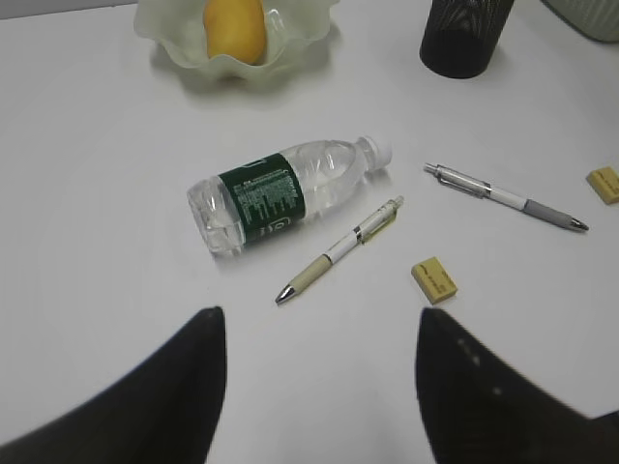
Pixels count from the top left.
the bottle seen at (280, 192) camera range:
36.7 cm
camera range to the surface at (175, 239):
40.0 cm
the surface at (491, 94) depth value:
51.2 cm
